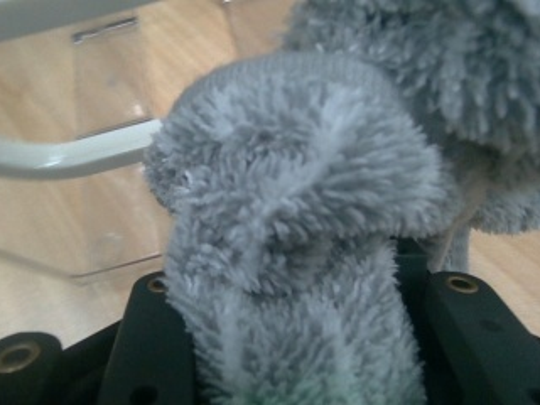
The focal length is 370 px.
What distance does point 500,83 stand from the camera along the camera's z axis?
6.1cm

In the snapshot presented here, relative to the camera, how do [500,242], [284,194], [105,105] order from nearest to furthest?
1. [284,194]
2. [500,242]
3. [105,105]

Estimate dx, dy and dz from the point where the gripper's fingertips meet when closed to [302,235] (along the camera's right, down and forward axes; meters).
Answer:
(0.001, -0.001, -0.051)

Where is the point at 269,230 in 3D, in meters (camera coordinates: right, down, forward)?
(0.000, 0.005, 0.061)

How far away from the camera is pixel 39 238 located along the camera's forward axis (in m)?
0.175

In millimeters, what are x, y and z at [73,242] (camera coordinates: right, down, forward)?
(-95, 19, 173)

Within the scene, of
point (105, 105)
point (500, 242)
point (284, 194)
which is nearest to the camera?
point (284, 194)

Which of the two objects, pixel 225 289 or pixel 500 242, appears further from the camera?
pixel 500 242

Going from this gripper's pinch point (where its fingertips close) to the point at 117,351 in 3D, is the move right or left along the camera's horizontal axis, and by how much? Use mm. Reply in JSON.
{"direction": "left", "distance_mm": 29}

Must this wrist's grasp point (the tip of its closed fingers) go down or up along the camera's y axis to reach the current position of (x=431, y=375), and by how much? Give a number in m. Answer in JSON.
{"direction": "down", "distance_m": 0.025}

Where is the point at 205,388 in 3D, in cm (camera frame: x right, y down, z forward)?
(-1.1, 3.1, 6.0)

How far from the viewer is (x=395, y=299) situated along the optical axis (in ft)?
0.226

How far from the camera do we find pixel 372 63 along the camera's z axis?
66mm

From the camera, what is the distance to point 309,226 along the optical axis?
0.061m

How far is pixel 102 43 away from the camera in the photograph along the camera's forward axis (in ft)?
0.729

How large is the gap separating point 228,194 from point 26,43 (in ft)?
0.797

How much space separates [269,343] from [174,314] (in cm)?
1.9

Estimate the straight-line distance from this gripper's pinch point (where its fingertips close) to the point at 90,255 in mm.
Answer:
108

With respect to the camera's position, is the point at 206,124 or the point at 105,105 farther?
the point at 105,105

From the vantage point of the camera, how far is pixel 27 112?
0.673 ft

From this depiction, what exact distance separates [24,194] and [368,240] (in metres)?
0.187

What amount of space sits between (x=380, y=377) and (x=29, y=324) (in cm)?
16.1

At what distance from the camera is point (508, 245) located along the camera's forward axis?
0.160 metres

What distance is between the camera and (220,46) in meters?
0.214

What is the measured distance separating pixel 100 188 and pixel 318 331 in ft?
0.514

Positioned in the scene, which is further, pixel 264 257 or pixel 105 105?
pixel 105 105
